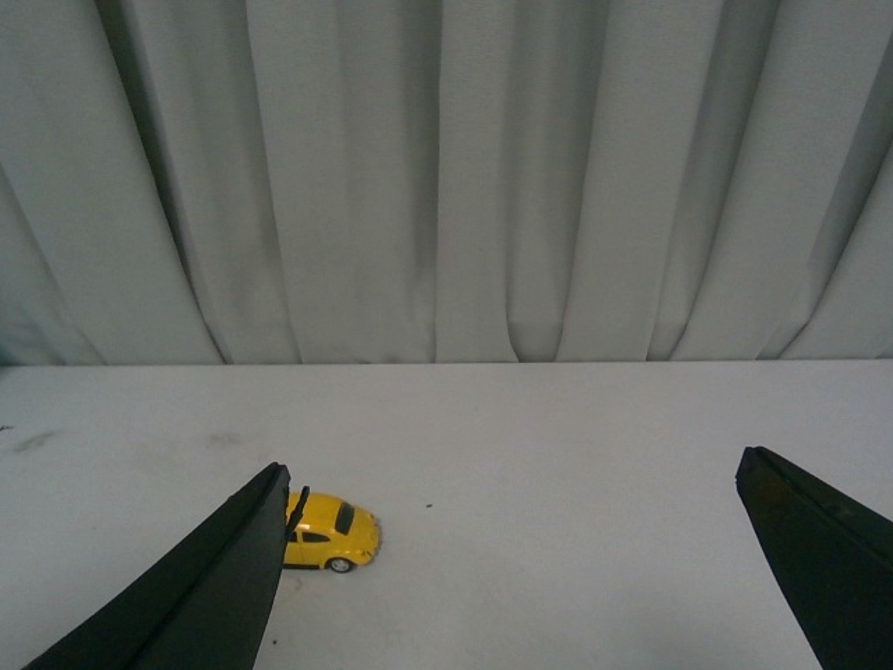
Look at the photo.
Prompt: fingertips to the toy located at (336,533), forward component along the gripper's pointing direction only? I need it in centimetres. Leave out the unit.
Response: 17.7

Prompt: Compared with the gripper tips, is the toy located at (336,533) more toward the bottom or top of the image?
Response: bottom

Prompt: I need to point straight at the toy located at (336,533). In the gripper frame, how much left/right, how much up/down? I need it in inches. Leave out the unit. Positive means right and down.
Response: [-3.2, 8.8]

